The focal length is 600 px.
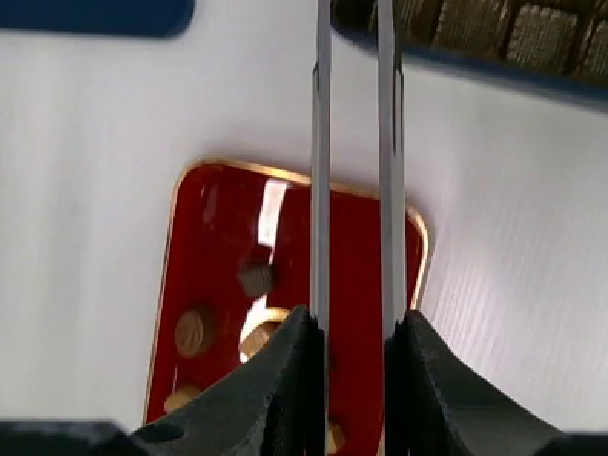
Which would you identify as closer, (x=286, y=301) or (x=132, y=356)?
(x=286, y=301)

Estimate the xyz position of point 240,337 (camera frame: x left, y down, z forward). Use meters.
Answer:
(0.042, 0.074, 0.410)

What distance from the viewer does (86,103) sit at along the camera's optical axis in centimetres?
43.3

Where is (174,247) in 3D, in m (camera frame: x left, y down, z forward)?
(0.083, 0.013, 0.403)

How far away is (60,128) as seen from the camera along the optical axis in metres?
0.443

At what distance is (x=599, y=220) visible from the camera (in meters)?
0.323

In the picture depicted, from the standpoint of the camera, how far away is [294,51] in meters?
0.376

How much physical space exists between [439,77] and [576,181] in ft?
0.323

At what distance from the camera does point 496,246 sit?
0.345 meters

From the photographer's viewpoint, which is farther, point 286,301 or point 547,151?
point 286,301

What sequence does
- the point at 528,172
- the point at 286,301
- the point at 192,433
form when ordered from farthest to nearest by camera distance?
the point at 286,301
the point at 528,172
the point at 192,433

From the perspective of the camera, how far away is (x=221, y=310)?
41.2 cm

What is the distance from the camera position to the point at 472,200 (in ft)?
1.139

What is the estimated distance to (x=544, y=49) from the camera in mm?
320

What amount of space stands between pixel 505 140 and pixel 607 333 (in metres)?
0.126

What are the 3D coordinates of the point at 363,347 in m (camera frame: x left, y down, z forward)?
(-0.038, 0.076, 0.379)

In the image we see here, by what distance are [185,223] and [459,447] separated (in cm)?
35.4

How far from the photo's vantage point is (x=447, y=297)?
1.177 feet

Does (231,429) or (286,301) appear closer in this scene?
(231,429)

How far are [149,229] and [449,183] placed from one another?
8.18 inches

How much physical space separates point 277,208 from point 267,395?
303 millimetres

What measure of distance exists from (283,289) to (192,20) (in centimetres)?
18.2

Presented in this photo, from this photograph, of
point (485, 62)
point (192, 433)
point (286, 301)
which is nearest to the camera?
point (192, 433)
